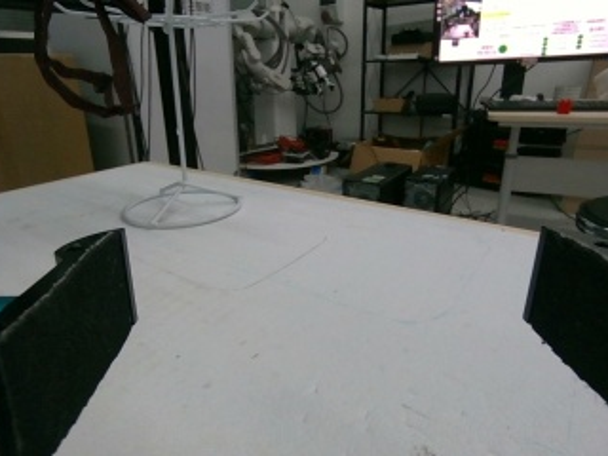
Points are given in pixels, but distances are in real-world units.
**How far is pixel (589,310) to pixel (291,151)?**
3.417 meters

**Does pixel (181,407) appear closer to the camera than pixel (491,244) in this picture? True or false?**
True

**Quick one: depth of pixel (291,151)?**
3.424 meters

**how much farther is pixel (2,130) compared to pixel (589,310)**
1.570 meters

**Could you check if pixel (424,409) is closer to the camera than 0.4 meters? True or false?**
True

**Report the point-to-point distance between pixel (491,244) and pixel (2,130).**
1.948 meters

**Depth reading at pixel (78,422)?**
0.189 meters

